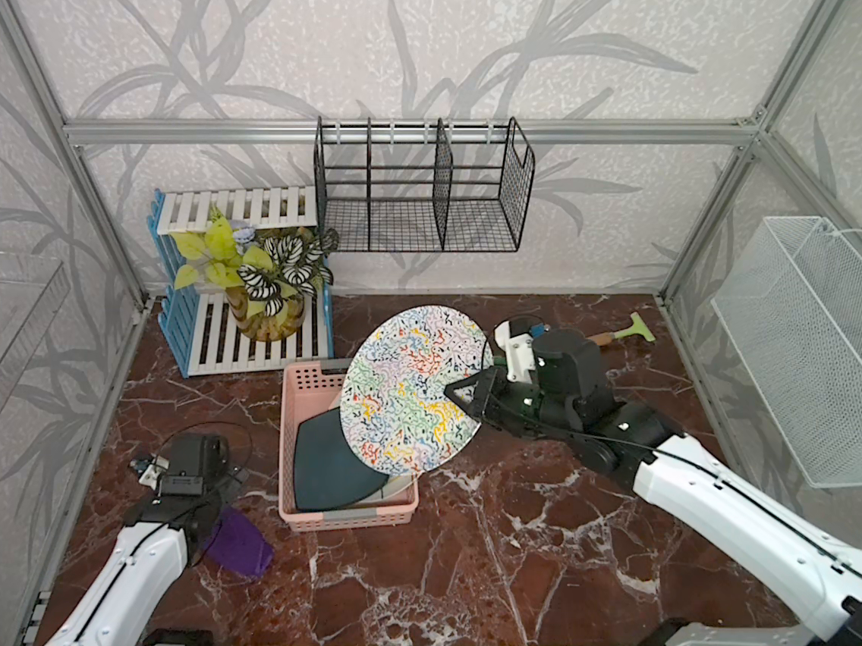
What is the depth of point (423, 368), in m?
0.804
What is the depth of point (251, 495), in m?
0.935
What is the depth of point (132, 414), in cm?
104.0
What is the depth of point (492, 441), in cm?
100.5
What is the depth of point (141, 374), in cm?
109.8
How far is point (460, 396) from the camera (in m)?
0.748
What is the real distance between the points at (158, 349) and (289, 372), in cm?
32.1
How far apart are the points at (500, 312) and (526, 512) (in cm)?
44.6
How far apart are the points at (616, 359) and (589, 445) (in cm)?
63.3
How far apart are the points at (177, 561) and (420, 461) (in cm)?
31.9
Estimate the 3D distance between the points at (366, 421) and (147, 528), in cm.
34.1
